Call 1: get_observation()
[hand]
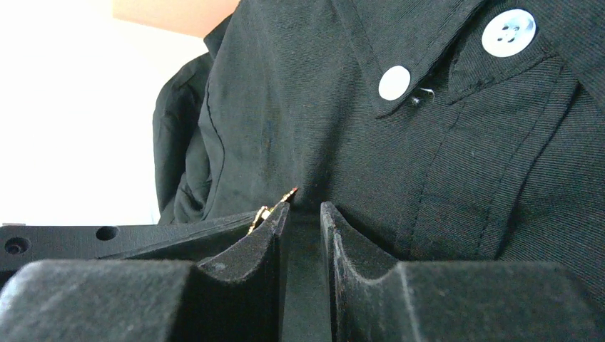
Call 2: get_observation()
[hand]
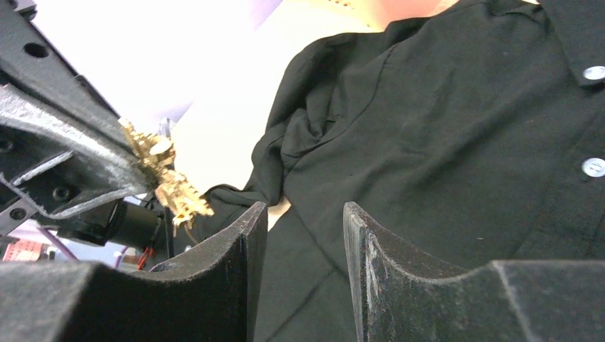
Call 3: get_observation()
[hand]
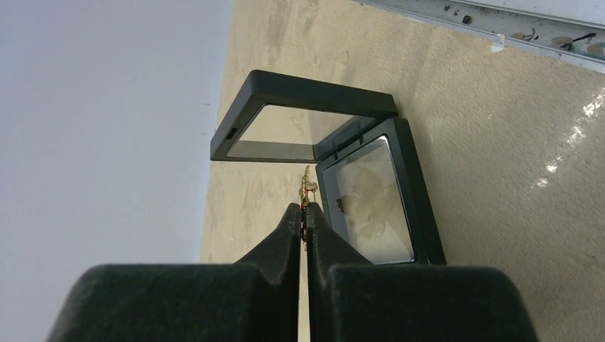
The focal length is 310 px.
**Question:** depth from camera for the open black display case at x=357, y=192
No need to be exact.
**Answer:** Approx. 163 mm.

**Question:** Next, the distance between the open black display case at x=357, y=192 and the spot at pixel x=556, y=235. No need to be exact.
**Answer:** Approx. 87 mm.

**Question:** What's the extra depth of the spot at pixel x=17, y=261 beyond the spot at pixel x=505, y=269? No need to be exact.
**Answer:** Approx. 362 mm.

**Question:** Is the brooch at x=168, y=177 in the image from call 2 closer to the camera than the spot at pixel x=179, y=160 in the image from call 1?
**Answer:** Yes.

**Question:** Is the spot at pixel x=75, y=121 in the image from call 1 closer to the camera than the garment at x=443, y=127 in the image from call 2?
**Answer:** No.

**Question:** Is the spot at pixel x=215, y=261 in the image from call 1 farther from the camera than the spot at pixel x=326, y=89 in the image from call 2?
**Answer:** No.

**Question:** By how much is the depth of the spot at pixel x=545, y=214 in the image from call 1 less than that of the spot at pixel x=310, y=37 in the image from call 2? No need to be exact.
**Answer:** 380 mm.

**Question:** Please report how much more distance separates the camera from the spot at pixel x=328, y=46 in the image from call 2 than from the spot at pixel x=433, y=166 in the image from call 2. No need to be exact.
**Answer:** Approx. 127 mm.

